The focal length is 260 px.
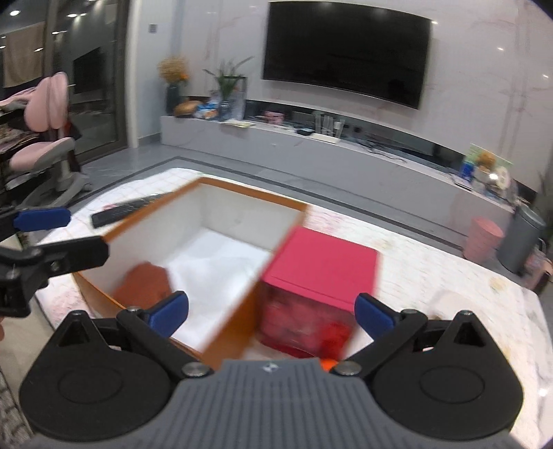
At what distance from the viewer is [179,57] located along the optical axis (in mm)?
2044

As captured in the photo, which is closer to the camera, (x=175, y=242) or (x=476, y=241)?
(x=175, y=242)

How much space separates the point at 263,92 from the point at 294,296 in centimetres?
205.1

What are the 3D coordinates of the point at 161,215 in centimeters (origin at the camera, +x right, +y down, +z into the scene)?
(-17.4, -3.0, 37.8)

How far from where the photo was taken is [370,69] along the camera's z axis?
1362 millimetres

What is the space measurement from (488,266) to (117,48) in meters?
3.406

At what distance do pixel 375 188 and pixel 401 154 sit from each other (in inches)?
13.99

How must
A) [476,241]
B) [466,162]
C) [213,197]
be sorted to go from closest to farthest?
[213,197], [476,241], [466,162]

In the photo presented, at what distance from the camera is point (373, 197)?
1647 millimetres

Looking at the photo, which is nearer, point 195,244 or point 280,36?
point 195,244

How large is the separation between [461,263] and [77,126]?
2.789m

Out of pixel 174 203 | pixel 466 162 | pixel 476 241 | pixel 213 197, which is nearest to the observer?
pixel 174 203

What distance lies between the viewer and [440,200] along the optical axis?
1415mm

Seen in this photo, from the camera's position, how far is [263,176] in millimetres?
1804

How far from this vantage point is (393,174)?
1507 millimetres

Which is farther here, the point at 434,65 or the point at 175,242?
the point at 434,65

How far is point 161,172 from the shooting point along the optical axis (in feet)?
5.781

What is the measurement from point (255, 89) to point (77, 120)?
1.677 m

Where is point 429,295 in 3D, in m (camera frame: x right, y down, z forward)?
(0.290, 0.113, 0.407)

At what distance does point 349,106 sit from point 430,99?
601 mm

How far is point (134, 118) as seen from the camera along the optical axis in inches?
82.29

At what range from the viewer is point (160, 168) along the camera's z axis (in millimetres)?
1825

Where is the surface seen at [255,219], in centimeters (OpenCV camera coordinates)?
(-3.1, -2.5, 45.2)
